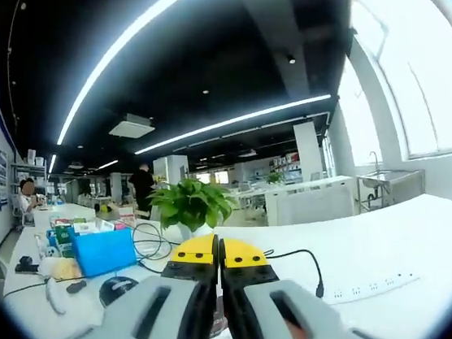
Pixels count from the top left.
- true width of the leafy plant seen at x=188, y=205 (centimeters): 20.8
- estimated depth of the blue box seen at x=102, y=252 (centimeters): 37.0
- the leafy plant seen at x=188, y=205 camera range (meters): 0.635
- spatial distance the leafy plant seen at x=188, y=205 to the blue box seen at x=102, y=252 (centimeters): 37.5
